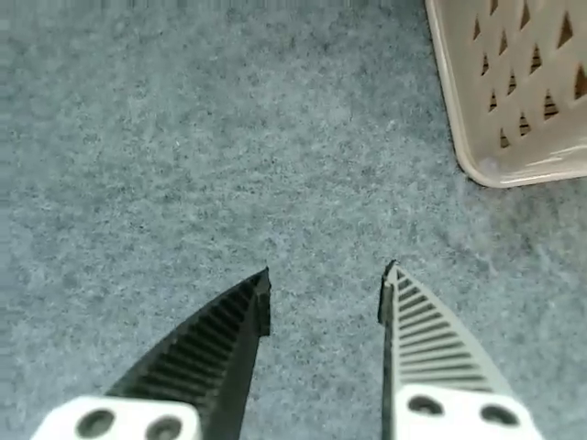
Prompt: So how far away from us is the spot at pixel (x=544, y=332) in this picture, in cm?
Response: 18 centimetres.

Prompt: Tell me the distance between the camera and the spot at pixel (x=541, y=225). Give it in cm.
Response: 19 centimetres, roughly.

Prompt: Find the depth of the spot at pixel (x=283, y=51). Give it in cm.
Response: It's roughly 21 centimetres from the lens.

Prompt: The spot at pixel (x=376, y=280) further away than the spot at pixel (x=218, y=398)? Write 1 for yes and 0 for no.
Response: 1

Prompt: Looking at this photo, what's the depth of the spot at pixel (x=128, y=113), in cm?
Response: 20 centimetres.

